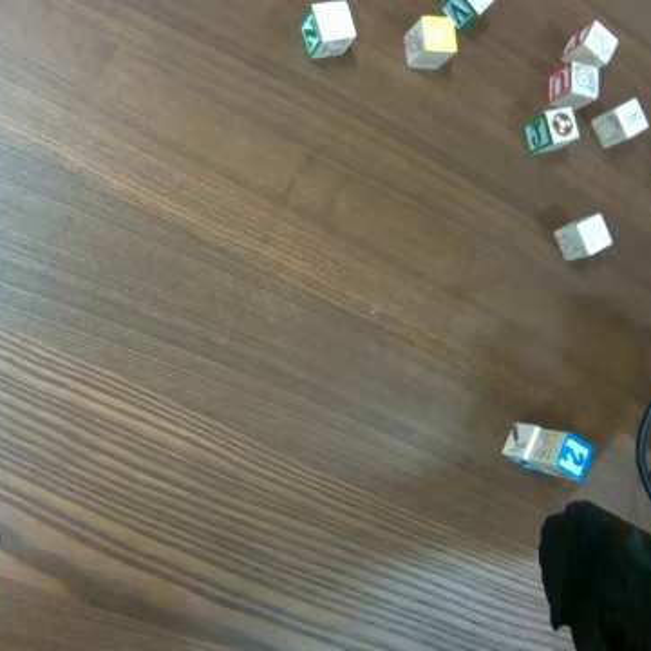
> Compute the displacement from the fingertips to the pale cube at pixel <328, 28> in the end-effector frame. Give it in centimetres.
Right by 4.2 cm, up by 8.1 cm and forward by 43.9 cm.
